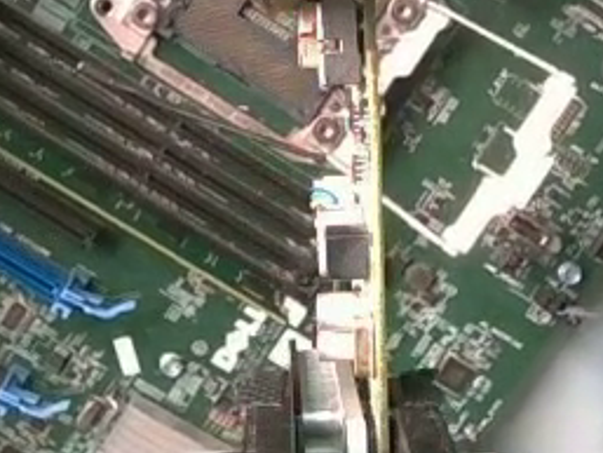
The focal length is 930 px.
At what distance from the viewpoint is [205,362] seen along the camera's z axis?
327 millimetres

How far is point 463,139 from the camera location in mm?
312

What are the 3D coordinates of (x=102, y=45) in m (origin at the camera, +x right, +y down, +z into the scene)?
(-0.065, -0.059, 0.298)

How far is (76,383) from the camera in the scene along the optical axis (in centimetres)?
32.6

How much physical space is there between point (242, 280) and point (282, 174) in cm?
3.7

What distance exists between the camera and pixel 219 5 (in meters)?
0.295

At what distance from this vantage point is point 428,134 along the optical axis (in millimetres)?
312

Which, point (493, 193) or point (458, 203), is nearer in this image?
point (493, 193)

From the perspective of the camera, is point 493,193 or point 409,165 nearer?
point 493,193

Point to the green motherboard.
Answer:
(477, 259)

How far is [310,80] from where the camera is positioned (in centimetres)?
30.1

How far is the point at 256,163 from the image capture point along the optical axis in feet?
1.006

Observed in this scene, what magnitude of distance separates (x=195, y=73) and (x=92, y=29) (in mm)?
37

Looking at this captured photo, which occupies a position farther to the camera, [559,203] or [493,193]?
[559,203]

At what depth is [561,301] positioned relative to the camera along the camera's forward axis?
316 mm

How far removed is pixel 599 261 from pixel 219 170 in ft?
0.442

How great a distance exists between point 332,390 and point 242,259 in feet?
0.545

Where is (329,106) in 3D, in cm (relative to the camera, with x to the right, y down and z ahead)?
(0.9, -4.0, 30.1)
